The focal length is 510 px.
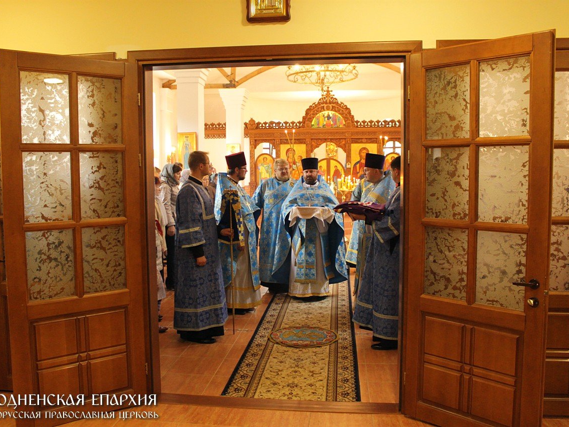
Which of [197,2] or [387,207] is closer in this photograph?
[197,2]

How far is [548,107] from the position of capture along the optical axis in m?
2.66

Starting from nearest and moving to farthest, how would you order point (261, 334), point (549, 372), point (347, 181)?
point (549, 372), point (261, 334), point (347, 181)

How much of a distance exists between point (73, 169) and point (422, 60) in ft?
7.33

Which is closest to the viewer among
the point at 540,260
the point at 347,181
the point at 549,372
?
the point at 540,260

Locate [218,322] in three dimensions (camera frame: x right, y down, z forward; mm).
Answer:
(-622, 1029, 4797)

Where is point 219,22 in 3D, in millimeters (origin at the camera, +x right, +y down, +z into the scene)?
(-431, -1261, 3347)

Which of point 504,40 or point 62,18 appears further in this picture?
point 62,18

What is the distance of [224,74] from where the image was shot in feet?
47.0

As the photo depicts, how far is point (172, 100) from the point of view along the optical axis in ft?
52.1

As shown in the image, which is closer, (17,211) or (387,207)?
(17,211)

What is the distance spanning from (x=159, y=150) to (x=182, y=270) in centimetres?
1109

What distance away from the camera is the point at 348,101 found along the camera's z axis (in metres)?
17.4

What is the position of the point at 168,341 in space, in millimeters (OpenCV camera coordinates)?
(-1133, 1245, 4927)

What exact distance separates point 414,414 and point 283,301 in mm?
3285

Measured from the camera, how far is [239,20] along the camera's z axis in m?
3.33

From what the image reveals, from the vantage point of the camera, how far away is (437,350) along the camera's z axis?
3.16 metres

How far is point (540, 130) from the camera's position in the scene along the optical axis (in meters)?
2.68

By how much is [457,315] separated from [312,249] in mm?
3295

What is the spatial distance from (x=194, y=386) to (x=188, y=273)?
1.12 metres

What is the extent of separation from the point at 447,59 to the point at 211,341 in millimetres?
3267

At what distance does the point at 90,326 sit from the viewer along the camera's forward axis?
3.27m

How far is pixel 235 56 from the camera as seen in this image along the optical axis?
3311mm
